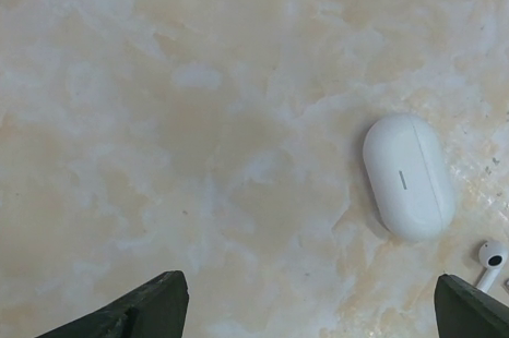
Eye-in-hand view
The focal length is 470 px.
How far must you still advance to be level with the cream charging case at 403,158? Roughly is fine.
4 inches ahead.

